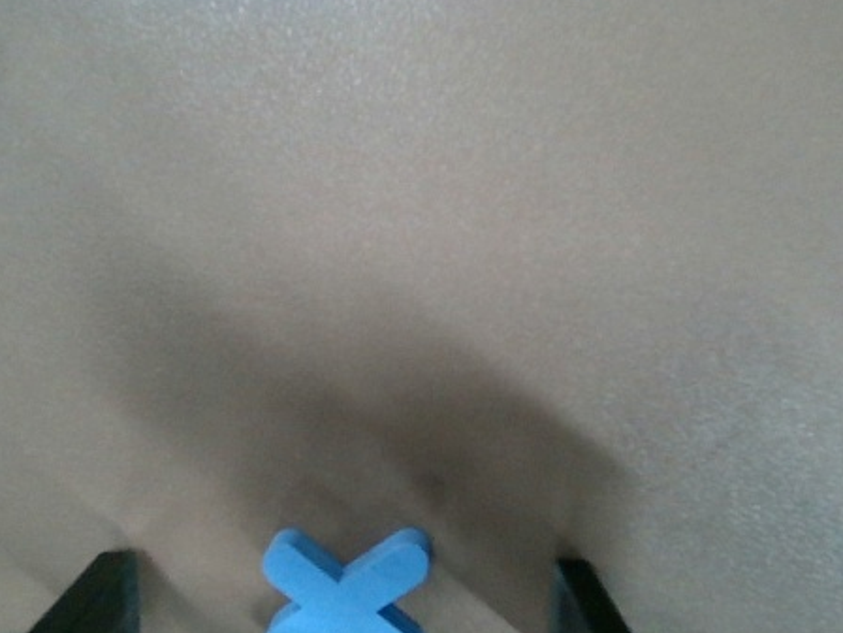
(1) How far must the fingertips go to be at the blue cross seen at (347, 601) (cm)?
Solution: Close to 2.7 cm.
